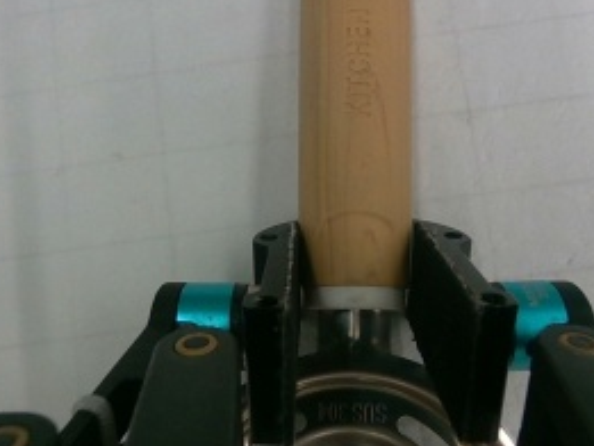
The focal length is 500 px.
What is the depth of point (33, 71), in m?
0.118
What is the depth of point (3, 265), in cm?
11.2
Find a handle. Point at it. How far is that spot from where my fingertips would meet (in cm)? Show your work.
Where the fingertips would meet: at (343, 273), depth ≈ 11.2 cm
Handle: at (353, 83), depth ≈ 8.5 cm
Forward = object depth - fingertip depth = 8.5 - 11.2 = -2.7 cm
Right of the fingertips ≈ 0.0 cm
Down from the fingertips ≈ -3.4 cm
Straight-line distance = √(forward² + right² + down²) = √((-2.7)² + 0.0² + (-3.4)²) = 4.3 cm
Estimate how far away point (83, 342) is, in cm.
11.0
